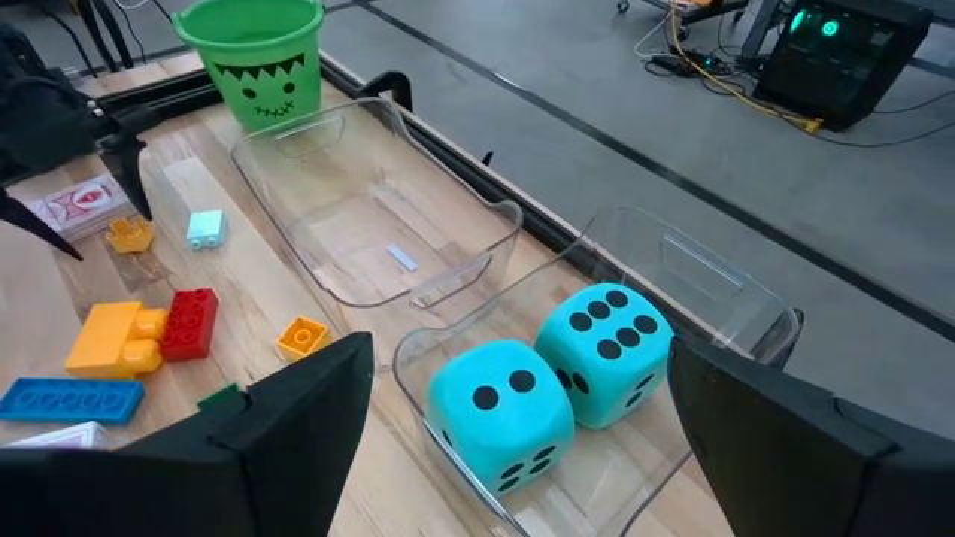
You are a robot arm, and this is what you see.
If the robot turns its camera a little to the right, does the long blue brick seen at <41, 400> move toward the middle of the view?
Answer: no
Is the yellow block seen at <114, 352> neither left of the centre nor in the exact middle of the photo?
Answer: no
